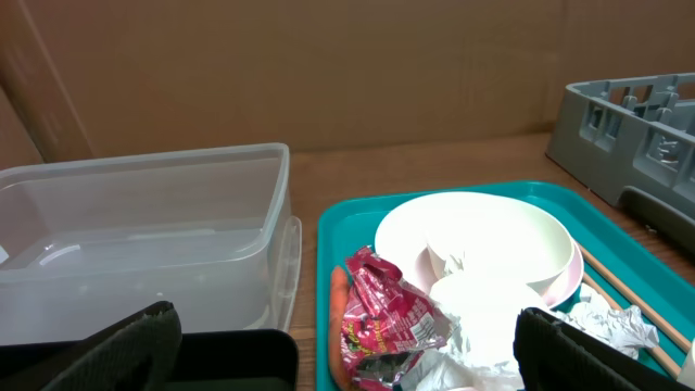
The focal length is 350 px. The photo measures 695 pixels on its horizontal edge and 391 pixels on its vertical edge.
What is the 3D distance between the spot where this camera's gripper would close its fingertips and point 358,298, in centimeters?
19.1

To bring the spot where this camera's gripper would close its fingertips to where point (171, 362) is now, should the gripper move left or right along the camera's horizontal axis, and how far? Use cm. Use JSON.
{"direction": "left", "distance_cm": 4.6}

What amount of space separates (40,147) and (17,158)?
0.055m

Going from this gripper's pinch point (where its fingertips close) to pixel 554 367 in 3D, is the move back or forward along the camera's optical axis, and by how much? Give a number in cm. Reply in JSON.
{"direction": "back", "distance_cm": 1.7}

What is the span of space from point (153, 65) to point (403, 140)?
0.415m

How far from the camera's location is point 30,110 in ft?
1.861

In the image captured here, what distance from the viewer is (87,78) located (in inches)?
21.50

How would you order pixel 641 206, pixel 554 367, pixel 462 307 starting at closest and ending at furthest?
pixel 554 367
pixel 462 307
pixel 641 206

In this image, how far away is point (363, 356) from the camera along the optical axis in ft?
0.713

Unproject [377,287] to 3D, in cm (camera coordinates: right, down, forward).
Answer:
(2.3, 7.4, 28.7)

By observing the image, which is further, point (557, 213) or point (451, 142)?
point (451, 142)

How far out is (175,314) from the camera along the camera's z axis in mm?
95

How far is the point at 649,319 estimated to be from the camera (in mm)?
270

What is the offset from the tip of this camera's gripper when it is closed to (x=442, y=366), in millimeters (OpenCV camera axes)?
(54, 62, 102)

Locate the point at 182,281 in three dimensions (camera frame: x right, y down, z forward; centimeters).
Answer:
(-11.0, 5.7, 23.4)

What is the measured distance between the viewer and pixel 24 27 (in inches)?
20.03

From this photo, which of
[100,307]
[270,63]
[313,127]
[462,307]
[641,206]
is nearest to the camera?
[462,307]

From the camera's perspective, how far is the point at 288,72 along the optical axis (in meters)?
0.549

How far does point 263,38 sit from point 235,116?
13.3 centimetres

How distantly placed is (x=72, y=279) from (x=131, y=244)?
0.635 feet

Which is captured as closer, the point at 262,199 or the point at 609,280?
the point at 609,280

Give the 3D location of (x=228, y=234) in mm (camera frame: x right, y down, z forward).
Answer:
(-142, 44, 416)

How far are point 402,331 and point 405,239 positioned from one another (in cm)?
14.1

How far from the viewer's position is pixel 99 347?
67mm

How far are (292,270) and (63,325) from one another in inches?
7.25

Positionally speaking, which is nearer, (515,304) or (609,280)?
(515,304)

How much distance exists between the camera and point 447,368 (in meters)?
0.196
